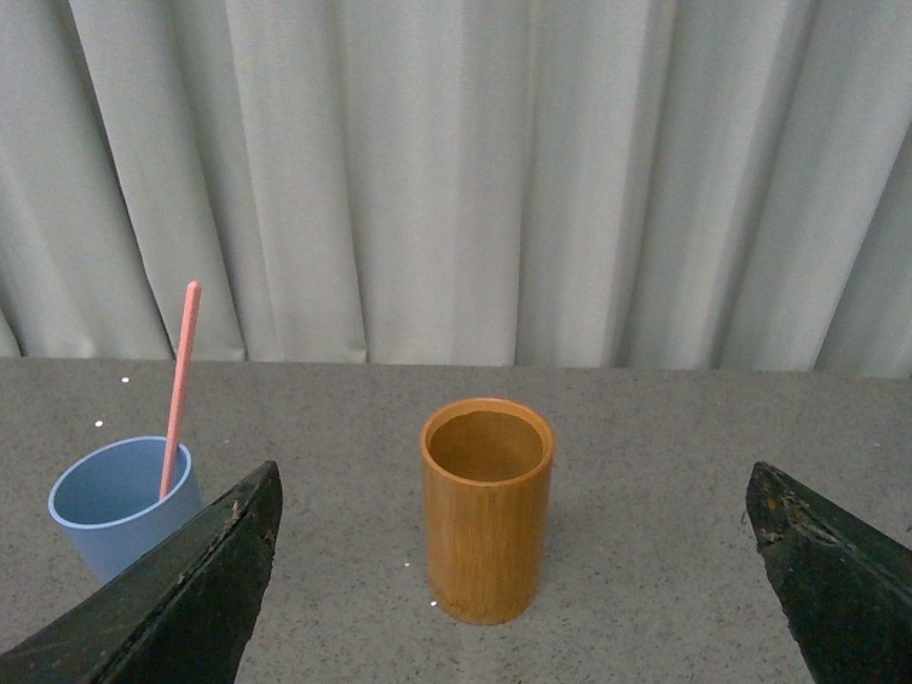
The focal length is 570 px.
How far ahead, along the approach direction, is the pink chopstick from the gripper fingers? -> 247 millimetres
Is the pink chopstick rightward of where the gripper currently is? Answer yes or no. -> no
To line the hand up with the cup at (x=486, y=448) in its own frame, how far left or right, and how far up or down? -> 11 millimetres to the right, then 175 millimetres down
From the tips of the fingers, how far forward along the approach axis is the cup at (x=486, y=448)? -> 217 millimetres
